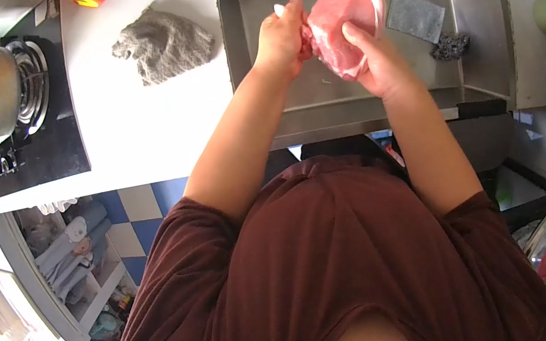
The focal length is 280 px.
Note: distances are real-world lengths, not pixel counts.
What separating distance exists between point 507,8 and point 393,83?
39.6cm

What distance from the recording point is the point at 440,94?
2.276 ft

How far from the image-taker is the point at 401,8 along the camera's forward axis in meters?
0.541

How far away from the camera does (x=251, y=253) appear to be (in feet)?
0.792

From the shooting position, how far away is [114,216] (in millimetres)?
1398

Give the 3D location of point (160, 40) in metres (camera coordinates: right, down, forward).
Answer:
(-0.193, -0.210, 0.406)

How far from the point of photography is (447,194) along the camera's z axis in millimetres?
309

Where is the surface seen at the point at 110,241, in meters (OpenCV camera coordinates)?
(-0.990, 0.424, 1.464)

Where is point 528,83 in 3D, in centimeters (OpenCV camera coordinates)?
(54.3, -18.8, 40.0)

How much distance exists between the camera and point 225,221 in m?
0.328

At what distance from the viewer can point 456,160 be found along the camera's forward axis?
1.024 ft

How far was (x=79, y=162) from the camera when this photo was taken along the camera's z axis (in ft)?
1.705

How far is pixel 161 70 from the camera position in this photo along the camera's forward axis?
425 mm

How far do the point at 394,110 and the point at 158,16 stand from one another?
398mm
